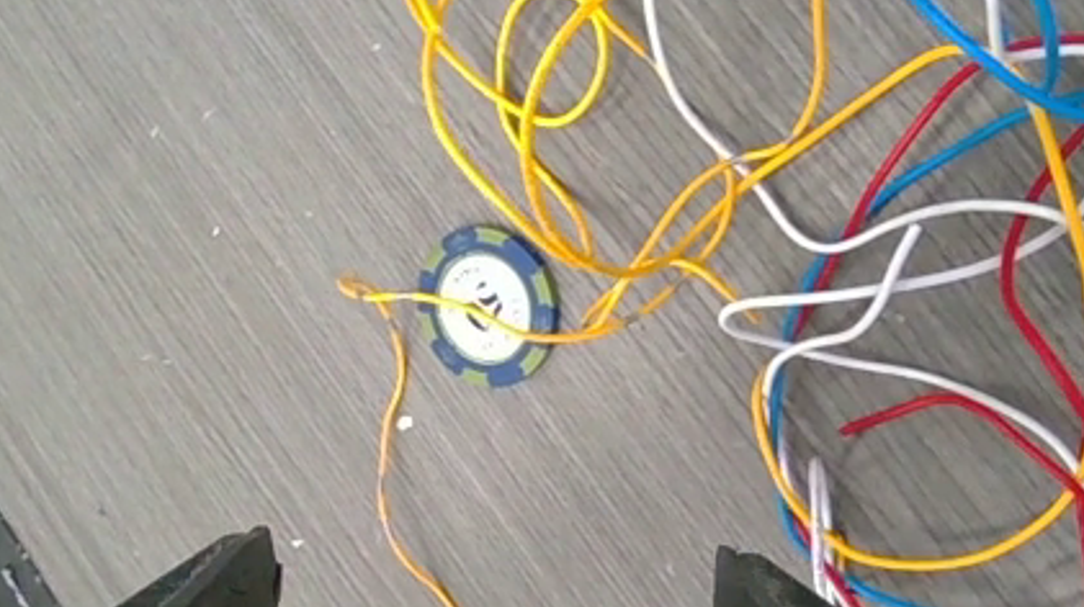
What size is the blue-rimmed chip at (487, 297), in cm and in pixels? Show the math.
Physical size ≈ 4.0 cm
Endpoints: (479, 227), (499, 388)
Size in the image = √((499 − 479)² + (388 − 227)²) = 162 px
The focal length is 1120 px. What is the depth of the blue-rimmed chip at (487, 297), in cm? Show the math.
Depth = focal length × physical size ÷ size in the image = 1120 × 4.0 ÷ 162 = 27.7 cm
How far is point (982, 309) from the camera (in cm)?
21.6
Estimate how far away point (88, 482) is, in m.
0.387
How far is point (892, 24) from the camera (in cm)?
21.1
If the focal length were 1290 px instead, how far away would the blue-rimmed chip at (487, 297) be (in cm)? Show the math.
Depth = focal length × physical size ÷ size in the image = 1290 × 4.0 ÷ 162 = 31.9 cm
